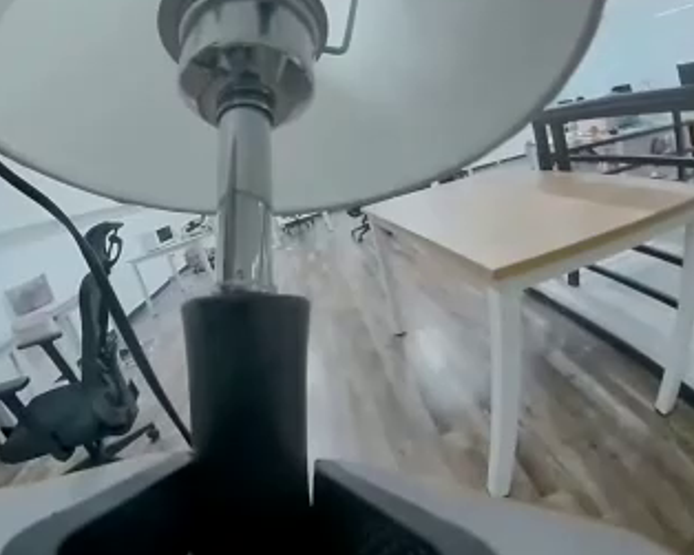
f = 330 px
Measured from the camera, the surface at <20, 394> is 1.569 meters away.
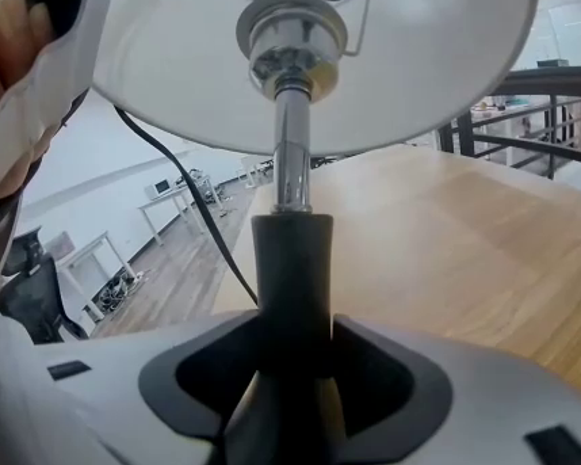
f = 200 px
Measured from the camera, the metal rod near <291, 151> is 0.081 meters away.
